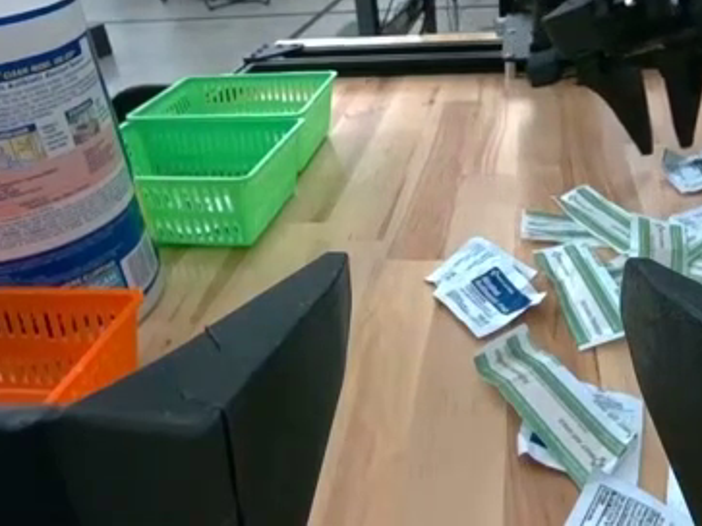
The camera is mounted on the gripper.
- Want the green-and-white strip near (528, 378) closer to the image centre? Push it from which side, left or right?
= right
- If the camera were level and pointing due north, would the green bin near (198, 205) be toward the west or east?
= west
